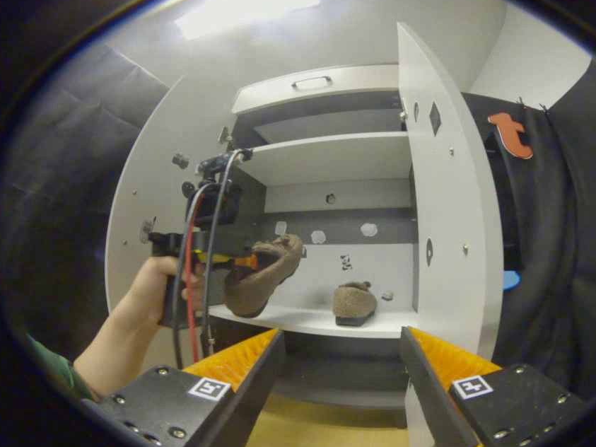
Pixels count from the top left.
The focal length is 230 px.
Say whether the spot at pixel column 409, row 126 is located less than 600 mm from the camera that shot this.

Yes

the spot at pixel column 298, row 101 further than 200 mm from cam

Yes

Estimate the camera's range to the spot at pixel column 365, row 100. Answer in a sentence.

Seen from the camera, the spot at pixel column 365, row 100 lies at a depth of 509 mm.

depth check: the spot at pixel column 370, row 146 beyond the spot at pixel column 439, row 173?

Yes

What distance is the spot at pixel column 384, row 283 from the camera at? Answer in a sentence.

By my estimate, the spot at pixel column 384, row 283 is 577 mm from the camera.

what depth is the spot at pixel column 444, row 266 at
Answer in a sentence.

Seen from the camera, the spot at pixel column 444, row 266 lies at a depth of 182 mm.

